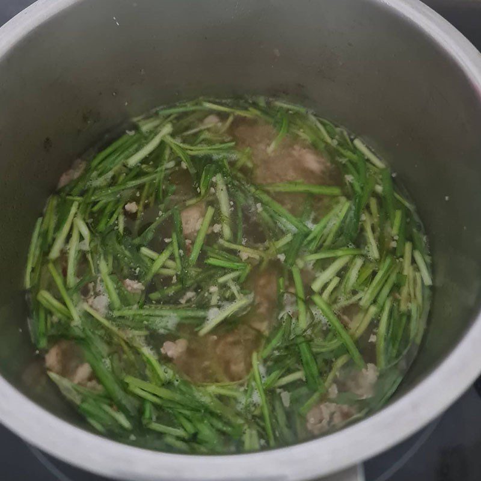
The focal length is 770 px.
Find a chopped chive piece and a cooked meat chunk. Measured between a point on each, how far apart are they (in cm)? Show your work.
Chopped chive piece: at (263, 398), depth ≈ 27.3 cm
Cooked meat chunk: at (282, 156), depth ≈ 33.1 cm
Offset across the image ≈ 9.3 cm
Depth offset = 33.1 - 27.3 = 5.8 cm
Total distance = sqrt(offset across the image^2 + depth offset^2) = sqrt(9.3^2 + 5.8^2) = 11.0 cm
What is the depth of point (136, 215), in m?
0.32
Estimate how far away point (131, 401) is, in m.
0.28
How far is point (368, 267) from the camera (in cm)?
30.3
